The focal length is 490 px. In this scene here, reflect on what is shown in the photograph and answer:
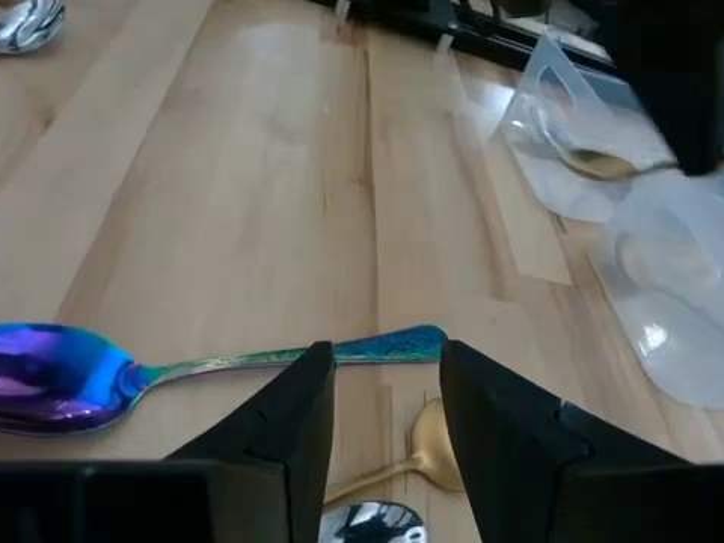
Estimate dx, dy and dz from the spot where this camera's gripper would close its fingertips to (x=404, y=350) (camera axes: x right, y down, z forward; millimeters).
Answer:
(13, 19, 127)

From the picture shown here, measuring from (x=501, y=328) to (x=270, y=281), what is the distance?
12.8 cm

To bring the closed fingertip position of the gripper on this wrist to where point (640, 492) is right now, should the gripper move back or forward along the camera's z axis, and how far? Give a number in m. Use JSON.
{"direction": "back", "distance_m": 0.061}

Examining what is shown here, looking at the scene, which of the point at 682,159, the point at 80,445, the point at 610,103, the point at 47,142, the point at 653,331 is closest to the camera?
the point at 80,445

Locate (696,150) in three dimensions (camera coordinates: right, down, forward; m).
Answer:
(0.143, -0.052, 0.212)

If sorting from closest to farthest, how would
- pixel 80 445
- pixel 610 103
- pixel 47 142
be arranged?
pixel 80 445 → pixel 47 142 → pixel 610 103

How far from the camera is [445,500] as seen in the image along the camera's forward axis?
0.199 metres

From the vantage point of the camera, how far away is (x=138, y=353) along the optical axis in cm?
19.5

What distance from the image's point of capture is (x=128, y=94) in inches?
11.63

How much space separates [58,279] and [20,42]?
0.175 meters

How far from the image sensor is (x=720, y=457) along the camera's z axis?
26.4cm

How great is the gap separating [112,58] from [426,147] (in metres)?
0.222

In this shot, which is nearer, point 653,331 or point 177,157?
point 177,157

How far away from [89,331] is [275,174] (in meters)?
0.141

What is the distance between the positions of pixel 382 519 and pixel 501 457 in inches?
4.37

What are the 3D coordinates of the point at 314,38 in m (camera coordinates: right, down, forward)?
(-0.041, -0.202, 0.423)

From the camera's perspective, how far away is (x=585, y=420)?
70mm

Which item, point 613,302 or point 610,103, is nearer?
point 613,302

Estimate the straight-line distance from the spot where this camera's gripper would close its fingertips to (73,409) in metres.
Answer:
0.115

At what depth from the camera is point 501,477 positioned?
77 millimetres

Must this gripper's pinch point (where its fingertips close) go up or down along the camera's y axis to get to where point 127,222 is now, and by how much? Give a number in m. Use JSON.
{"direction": "up", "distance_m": 0.043}

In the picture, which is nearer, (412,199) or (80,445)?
(80,445)

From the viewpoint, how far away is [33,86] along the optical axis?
273 millimetres

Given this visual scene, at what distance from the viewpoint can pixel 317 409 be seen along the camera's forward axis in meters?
0.075

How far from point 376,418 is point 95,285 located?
0.134 metres

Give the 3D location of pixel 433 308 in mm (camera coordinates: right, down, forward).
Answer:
(38, 20, 265)

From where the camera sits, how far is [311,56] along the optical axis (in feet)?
1.317
